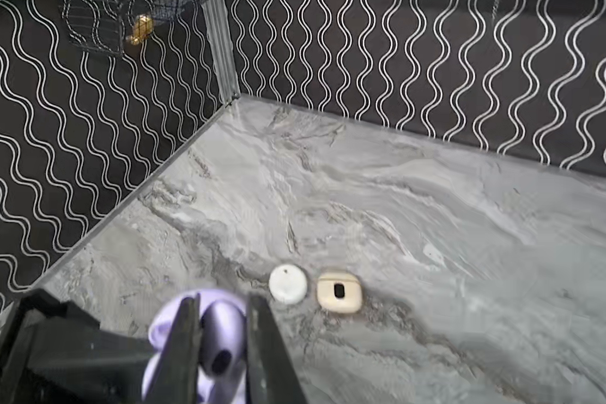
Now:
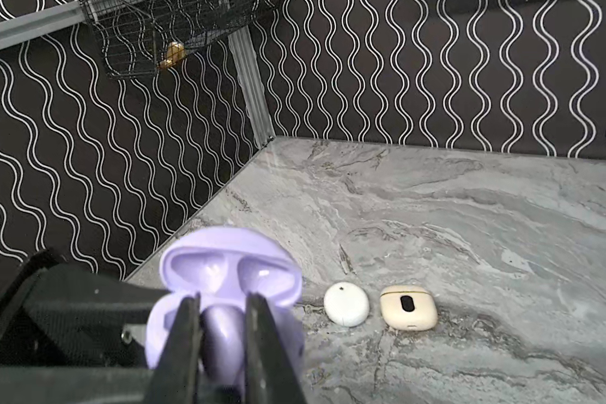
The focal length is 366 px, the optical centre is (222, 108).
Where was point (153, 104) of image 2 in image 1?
[117, 66]
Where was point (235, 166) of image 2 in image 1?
[199, 122]
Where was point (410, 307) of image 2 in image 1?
[341, 294]
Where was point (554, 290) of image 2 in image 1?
[458, 284]
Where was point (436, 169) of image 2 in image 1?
[383, 153]
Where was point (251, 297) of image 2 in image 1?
moved
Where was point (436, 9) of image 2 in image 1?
out of view
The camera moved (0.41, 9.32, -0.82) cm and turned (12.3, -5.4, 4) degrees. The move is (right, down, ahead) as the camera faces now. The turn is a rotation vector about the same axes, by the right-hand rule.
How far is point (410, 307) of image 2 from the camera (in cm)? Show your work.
In image 1: (341, 294)
Lens distortion: small, but non-square pixels can throw off triangulation
Estimated depth ~ 38.1 cm
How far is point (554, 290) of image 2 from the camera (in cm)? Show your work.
In image 1: (458, 284)
Lens distortion: small, but non-square pixels can throw off triangulation
Estimated depth ~ 37.7 cm
